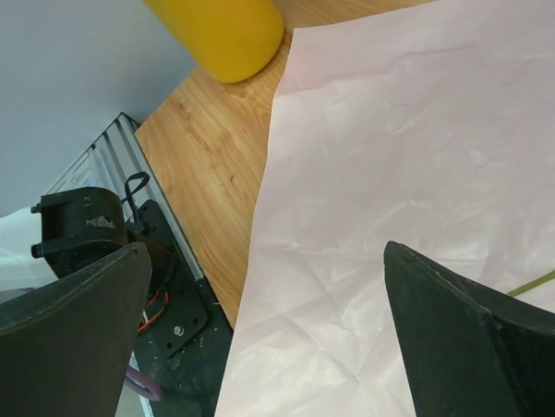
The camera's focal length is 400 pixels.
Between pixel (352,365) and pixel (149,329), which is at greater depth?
pixel (149,329)
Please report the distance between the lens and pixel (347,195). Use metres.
~0.371 meters
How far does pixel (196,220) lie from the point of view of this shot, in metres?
~0.470 meters
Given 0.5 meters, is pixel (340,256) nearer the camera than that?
yep
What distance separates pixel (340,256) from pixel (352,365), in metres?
~0.091 meters
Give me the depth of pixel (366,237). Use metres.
~0.351 meters
